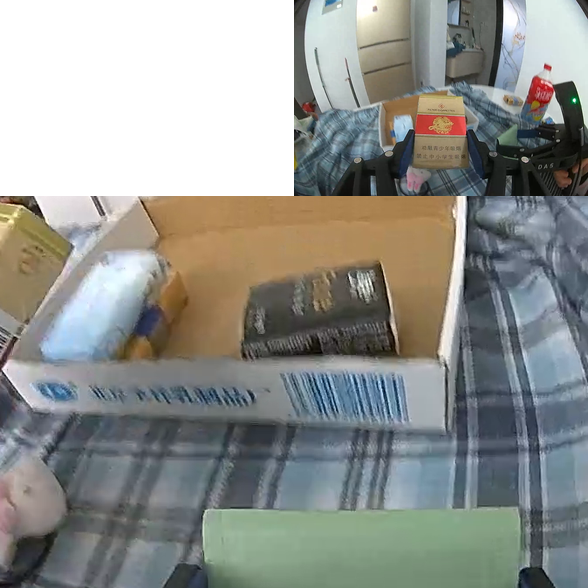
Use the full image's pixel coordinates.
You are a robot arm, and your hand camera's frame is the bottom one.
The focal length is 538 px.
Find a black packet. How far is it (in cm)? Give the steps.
Position in the image: (322, 312)
Edge pixels: (244, 313), (391, 309)
Apparent size = √((391 - 244)² + (313 - 309)²) = 147 px
True size ≈ 6.3 cm
Distance from the camera = focal length · true size / apparent size = 538 · 6.3 / 147 = 23.1 cm
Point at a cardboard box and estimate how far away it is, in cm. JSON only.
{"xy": [234, 398], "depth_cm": 22.9}
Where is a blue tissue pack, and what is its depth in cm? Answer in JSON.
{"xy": [95, 307], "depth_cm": 24.9}
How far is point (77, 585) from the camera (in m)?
0.202
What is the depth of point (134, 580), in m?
0.200
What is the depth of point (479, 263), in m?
0.294
